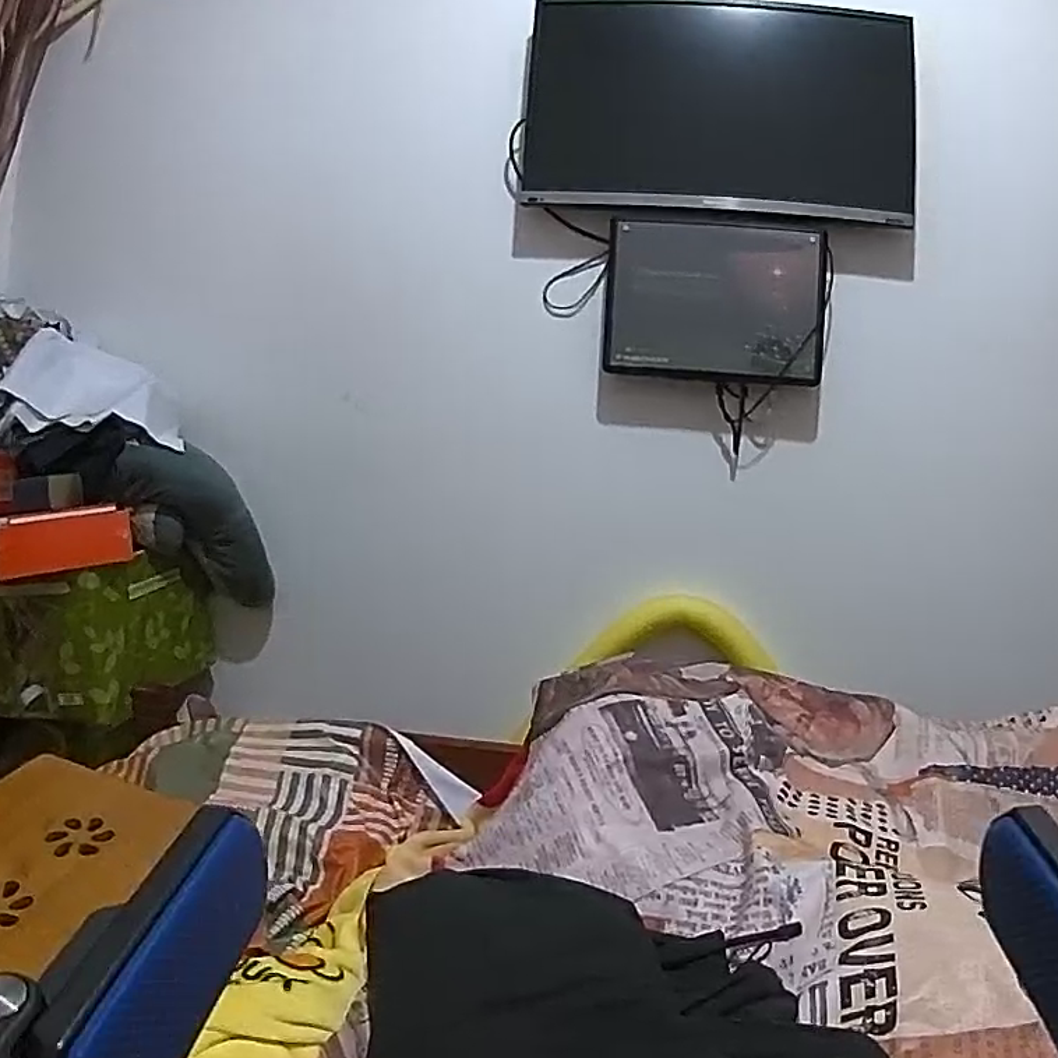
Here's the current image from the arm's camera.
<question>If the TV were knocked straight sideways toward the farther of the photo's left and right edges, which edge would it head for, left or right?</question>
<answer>Left</answer>
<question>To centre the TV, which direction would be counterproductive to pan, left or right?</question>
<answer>Left</answer>
